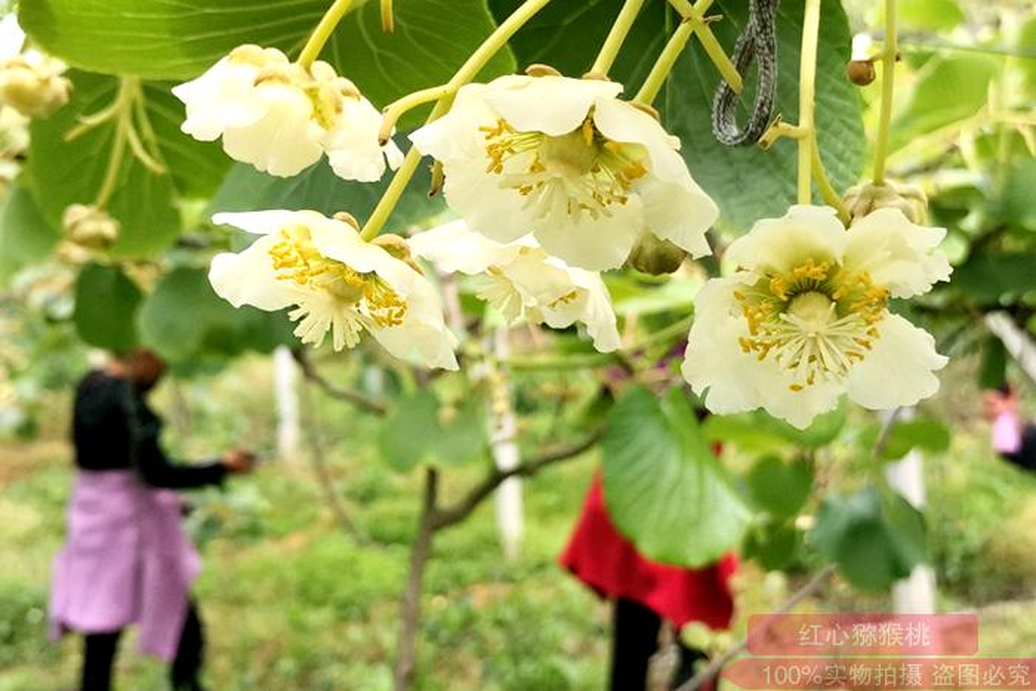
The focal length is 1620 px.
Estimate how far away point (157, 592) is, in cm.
591.8
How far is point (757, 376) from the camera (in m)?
1.732
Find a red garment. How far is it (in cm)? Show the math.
Location: (646, 574)
Opposite edges: (573, 534), (731, 614)
Span in the image = √((731 - 573)² + (614 - 534)²) = 177 px
Real span ≈ 50.8 cm
Depth = focal length × real span / span in the image = 1620 × 50.8 / 177 = 464.9 cm
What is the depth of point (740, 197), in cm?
185.3
